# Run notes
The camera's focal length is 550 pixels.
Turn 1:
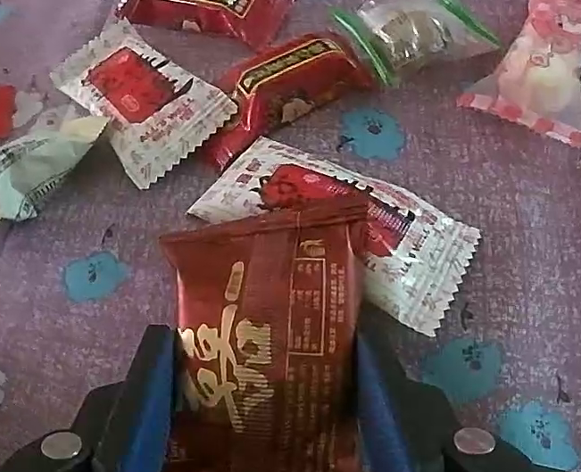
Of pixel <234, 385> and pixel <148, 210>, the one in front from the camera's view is pixel <234, 385>.
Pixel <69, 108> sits 19.1 centimeters from the camera.
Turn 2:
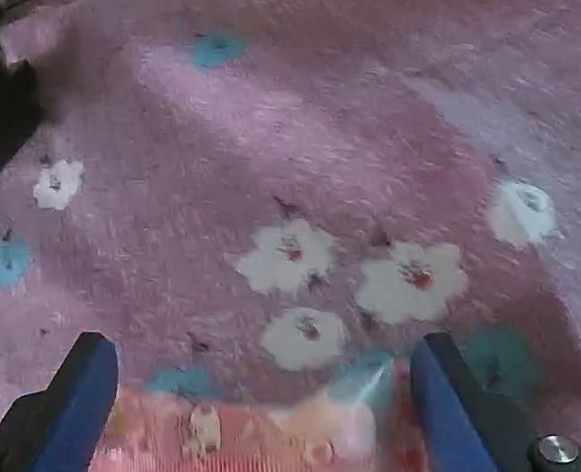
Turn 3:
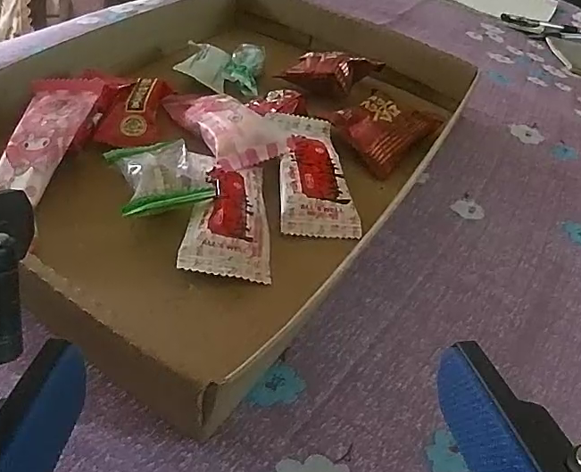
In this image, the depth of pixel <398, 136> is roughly 30.4 centimeters.
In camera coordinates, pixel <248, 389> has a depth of 18.3 centimeters.
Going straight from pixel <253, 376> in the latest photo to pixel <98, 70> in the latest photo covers 20.7 centimeters.
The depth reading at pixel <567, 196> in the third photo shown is 31.5 centimeters.
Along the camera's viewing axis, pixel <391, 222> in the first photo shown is 14.0 centimeters out.
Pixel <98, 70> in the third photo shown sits 29.0 centimeters from the camera.
